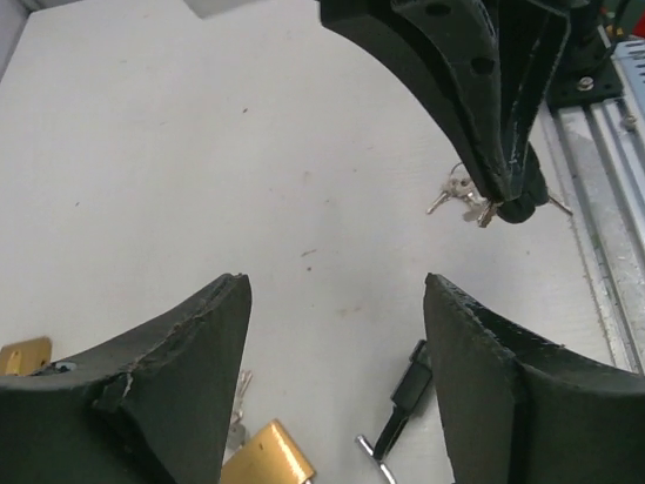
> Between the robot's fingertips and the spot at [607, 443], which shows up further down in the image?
the spot at [607, 443]
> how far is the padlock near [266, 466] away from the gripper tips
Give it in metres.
0.251
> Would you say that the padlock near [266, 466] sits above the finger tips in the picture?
no
